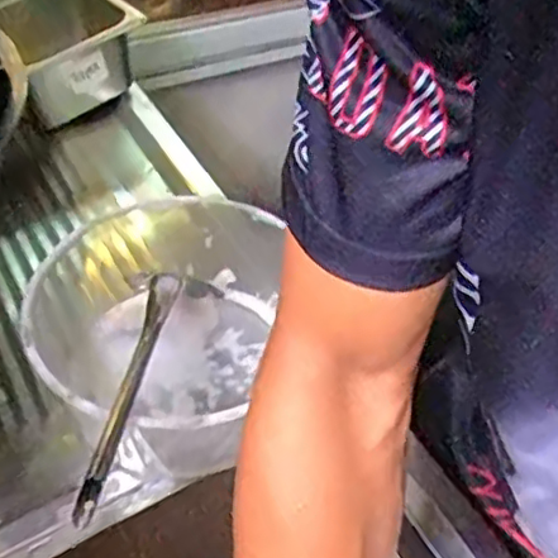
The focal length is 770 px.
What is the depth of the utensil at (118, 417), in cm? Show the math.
Endpoints: (170, 274), (81, 528)
Real span ≈ 18.5 cm
Span in the image = √((170 - 81)² + (528 - 274)²) = 269 px
Distance = focal length × real span / span in the image = 770 × 18.5 / 269 = 53.0 cm
